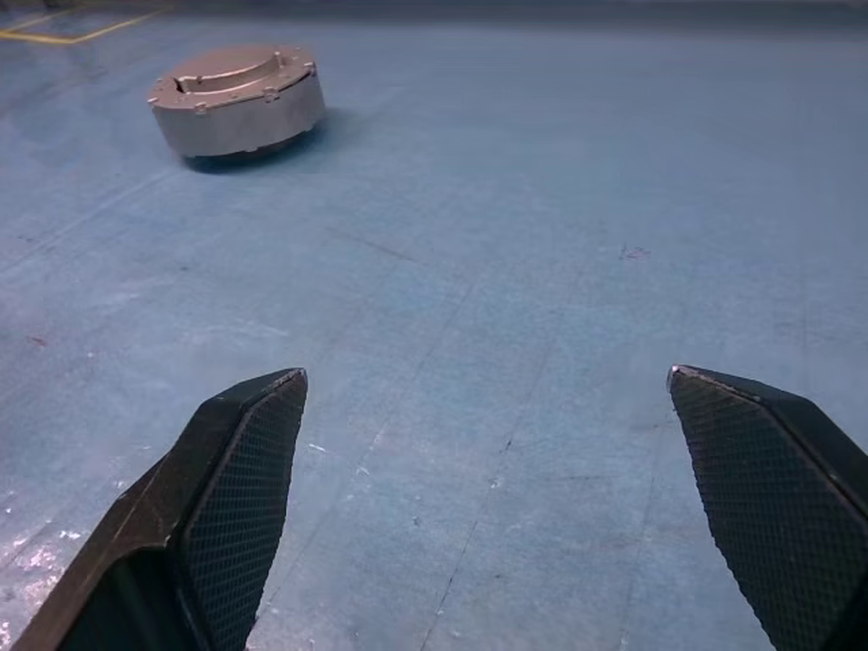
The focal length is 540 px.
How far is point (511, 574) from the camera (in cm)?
12.5
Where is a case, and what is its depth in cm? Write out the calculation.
Location: (240, 102)
Endpoints: (155, 118), (319, 85)
Span in the image = √((319 - 155)² + (118 - 85)²) = 167 px
True span ≈ 9.0 cm
Depth = focal length × true span / span in the image = 540 × 9.0 / 167 = 29.1 cm
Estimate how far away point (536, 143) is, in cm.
29.3
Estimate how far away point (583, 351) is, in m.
0.175
